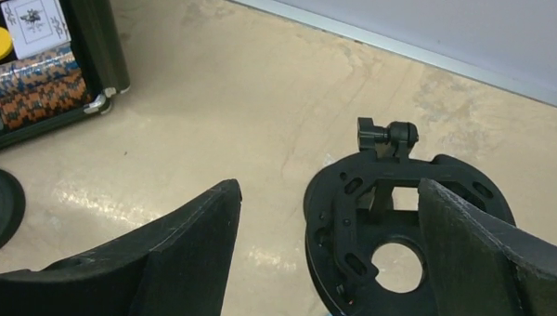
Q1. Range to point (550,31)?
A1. 45 centimeters

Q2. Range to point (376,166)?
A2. 21 centimeters

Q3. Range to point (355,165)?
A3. 21 centimeters

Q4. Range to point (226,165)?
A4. 52 centimeters

